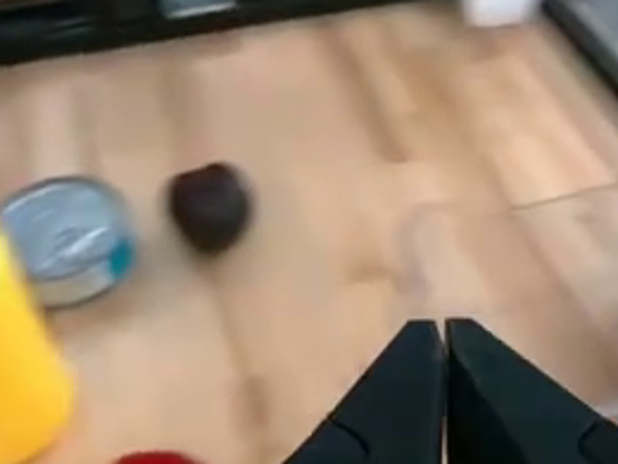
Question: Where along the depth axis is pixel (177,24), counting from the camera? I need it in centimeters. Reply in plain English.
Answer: Relative to the camera, pixel (177,24) sits at a depth of 67.4 centimetres.

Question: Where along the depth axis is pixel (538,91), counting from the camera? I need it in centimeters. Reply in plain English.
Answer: Relative to the camera, pixel (538,91) sits at a depth of 62.7 centimetres.

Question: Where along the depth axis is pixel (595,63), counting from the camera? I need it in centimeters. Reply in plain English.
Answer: Relative to the camera, pixel (595,63) sits at a depth of 64.0 centimetres.

